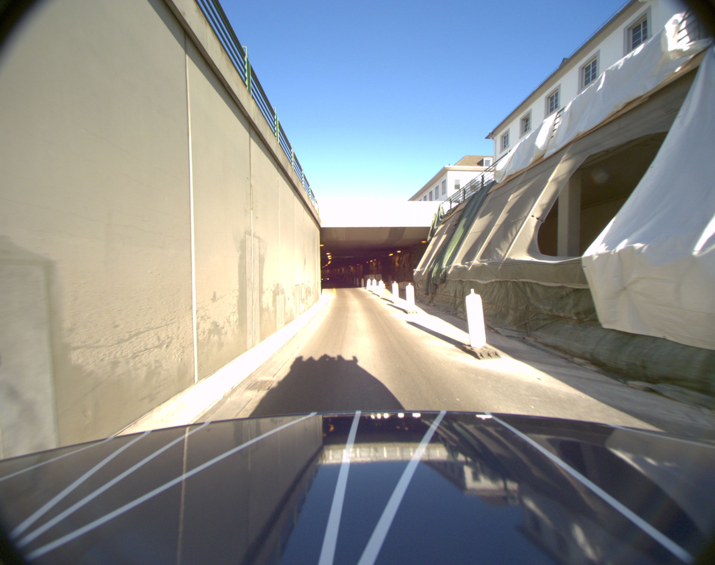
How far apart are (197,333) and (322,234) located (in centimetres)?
1513

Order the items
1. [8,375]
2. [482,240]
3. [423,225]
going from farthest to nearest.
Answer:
[423,225] → [482,240] → [8,375]

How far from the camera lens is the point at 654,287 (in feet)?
10.4

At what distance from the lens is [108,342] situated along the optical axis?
238 centimetres

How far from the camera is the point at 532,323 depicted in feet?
19.3

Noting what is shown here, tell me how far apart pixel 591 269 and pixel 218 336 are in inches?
246

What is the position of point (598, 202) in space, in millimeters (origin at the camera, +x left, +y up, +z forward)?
(-10755, 3730, 11255)

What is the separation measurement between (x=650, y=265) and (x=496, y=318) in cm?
420

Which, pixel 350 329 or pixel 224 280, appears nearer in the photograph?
pixel 224 280

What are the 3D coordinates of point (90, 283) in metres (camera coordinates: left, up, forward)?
(2.37, 0.01, 2.22)

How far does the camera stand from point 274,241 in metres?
7.14

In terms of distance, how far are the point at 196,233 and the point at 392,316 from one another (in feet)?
27.6

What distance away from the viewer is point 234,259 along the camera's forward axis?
4.79 meters

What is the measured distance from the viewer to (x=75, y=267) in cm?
211

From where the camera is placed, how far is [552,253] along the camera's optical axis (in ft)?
47.1

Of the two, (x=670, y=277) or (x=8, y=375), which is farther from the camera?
(x=670, y=277)

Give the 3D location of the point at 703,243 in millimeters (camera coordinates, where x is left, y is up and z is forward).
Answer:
(-3897, 471, 2839)

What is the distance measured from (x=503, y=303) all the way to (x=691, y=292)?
4.16 m

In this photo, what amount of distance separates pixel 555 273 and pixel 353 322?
679 cm

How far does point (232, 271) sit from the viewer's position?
468 cm

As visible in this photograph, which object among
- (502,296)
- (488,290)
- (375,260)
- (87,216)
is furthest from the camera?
(375,260)

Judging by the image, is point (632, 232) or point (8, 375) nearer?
point (8, 375)

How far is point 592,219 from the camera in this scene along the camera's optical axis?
11897mm
